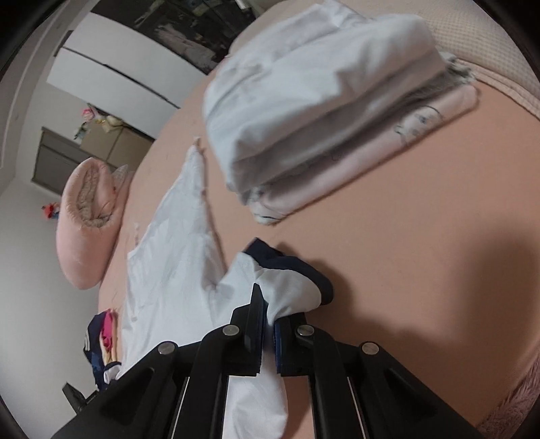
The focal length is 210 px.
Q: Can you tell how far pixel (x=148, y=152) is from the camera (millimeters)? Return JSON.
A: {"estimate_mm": 1044}
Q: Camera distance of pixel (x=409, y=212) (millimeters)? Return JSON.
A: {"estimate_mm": 124}
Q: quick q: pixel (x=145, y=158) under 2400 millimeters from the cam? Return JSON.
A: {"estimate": true}
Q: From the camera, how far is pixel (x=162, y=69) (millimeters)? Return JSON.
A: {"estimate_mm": 1171}
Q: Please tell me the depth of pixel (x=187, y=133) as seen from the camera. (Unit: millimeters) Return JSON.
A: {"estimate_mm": 555}
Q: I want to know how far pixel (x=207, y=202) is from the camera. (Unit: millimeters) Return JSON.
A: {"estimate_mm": 303}
